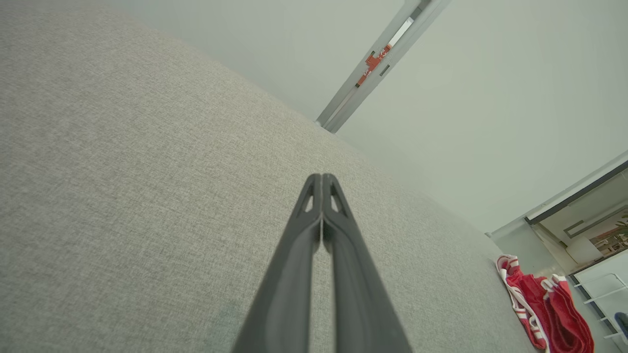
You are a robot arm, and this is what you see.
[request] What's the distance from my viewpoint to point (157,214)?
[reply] 16.5 centimeters
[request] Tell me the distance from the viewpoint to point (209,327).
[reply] 14.4 centimeters
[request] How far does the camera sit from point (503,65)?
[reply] 65.6 centimeters
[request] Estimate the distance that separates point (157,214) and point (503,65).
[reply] 87.3 centimeters
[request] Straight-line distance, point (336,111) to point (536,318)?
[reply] 65.3 centimeters
